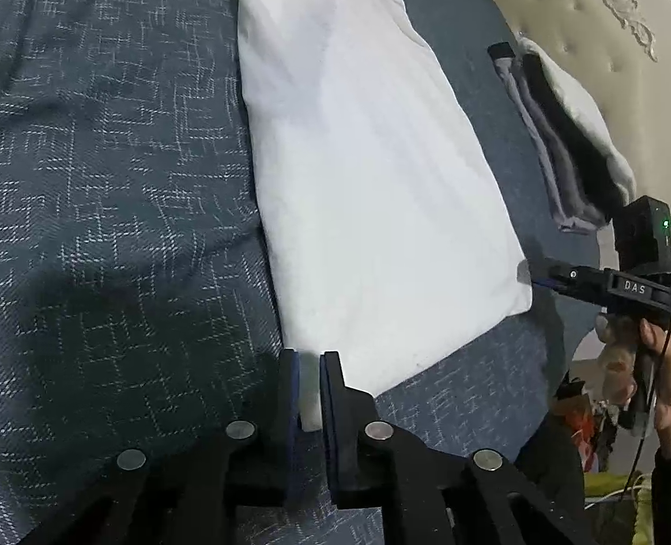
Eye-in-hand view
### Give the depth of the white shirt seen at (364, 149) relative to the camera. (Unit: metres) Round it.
Around 0.21 m.

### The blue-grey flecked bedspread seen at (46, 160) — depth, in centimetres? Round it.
Around 10 cm.

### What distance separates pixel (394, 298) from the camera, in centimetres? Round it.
Around 20 cm.

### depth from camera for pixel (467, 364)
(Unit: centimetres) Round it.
Around 25 cm.

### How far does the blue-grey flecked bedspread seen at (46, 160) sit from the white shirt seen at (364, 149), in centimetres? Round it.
Around 17 cm.

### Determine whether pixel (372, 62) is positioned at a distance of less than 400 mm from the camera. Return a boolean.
True

